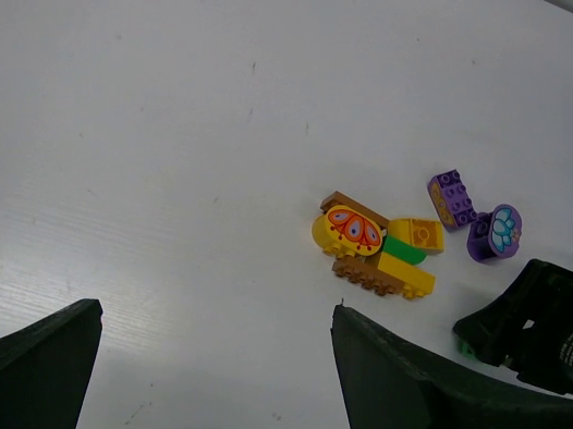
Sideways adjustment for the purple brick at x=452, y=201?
It comes to 245 millimeters to the right.
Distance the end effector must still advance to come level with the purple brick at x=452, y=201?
267 millimeters in the pointing direction.
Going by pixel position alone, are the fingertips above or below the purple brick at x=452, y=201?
The fingertips appear below the purple brick at x=452, y=201 in the picture.
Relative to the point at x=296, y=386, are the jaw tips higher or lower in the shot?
The jaw tips are higher in the shot.
